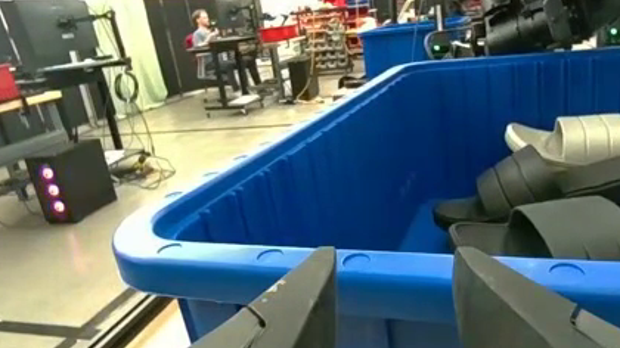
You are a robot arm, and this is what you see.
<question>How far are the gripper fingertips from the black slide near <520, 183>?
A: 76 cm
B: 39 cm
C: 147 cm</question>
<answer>B</answer>
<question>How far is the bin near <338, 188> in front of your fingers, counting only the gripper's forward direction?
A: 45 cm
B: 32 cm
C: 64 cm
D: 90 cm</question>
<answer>B</answer>
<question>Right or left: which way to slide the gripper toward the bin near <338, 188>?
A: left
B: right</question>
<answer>A</answer>
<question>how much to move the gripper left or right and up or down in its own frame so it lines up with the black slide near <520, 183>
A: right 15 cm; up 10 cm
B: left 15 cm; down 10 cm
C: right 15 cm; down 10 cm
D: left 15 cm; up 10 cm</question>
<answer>C</answer>
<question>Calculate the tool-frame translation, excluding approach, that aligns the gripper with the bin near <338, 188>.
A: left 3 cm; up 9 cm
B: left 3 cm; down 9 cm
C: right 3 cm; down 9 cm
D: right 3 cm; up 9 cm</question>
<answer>B</answer>
